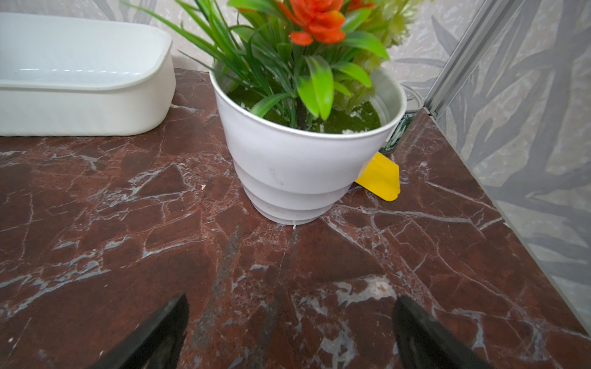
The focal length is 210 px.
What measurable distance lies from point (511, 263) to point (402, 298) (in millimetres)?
212

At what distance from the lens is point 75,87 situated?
18.9 centimetres

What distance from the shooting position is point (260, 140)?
11.1 centimetres

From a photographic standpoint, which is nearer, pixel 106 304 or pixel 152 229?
pixel 106 304

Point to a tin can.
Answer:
[414,105]

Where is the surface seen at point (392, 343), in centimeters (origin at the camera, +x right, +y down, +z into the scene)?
(7.7, 10.9, 15.3)

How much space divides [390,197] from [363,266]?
0.089m

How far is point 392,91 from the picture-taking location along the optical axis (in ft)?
0.448

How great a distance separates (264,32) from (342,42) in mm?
43

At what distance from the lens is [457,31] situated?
1.184 ft

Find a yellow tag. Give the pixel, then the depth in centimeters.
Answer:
(380, 182), 24.4 centimeters

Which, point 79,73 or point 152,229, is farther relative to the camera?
point 79,73

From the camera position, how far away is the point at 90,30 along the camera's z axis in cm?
28.2

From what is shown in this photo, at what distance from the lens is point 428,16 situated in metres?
0.348

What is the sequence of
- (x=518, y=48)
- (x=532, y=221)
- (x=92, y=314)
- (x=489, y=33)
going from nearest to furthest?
(x=92, y=314) < (x=532, y=221) < (x=518, y=48) < (x=489, y=33)

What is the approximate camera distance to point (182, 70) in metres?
0.360

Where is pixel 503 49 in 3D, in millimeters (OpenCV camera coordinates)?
(337, -198, 324)

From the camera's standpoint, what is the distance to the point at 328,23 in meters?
0.087

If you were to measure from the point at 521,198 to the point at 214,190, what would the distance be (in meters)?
0.413
